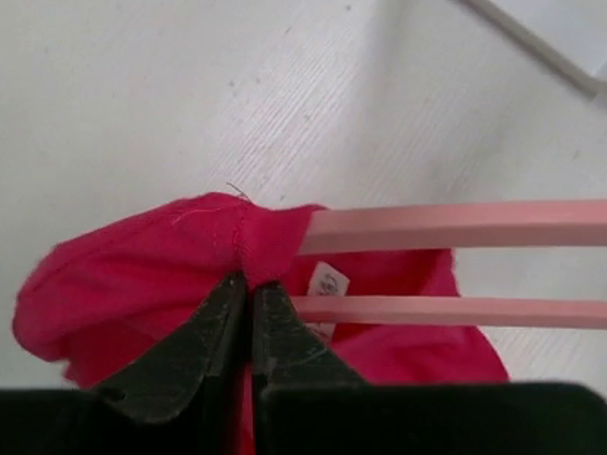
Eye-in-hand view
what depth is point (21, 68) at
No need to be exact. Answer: 41 cm
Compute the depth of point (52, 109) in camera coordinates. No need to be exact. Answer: 41 cm
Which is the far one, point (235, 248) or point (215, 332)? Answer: Point (235, 248)
